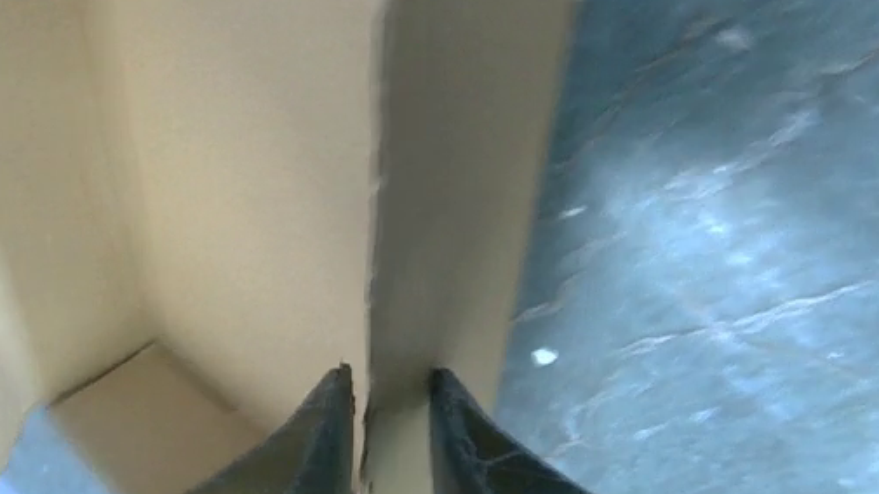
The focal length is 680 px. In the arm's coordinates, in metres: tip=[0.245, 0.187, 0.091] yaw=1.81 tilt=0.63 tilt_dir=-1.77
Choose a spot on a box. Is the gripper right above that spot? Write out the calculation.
Box: pixel (199, 146)
Going straight down, the gripper lands at: (390, 386)
Error right in the image ≈ -0.134 m
Error up in the image ≈ 0.000 m
Image right, in the arm's axes = (cos(yaw), sin(yaw)) = (cos(1.81), sin(1.81)) = (-0.237, 0.972)
Image up, in the arm's axes = (-sin(yaw), cos(yaw)) = (-0.972, -0.237)
Move = error right * image right + error up * image up = -0.134 * (-0.237, 0.972) + 0.000 * (-0.972, -0.237) = (0.032, -0.130) m
Target = tip + move = (0.245, 0.187) + (0.032, -0.130) = (0.277, 0.057) m
Length of the move = sqrt(0.032^2 + (-0.130)^2) = 0.134 m
Lined up (within 0.02 m)? 0.134 >= 0.02, so no
